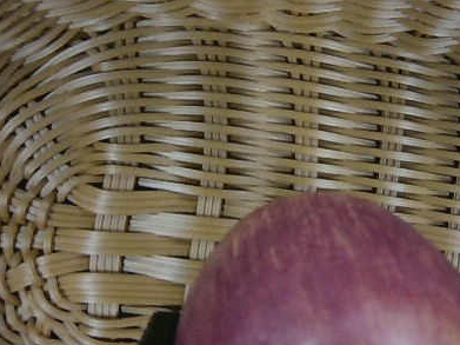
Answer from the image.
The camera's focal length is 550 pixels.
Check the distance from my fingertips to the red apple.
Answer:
About 4.8 centimetres.
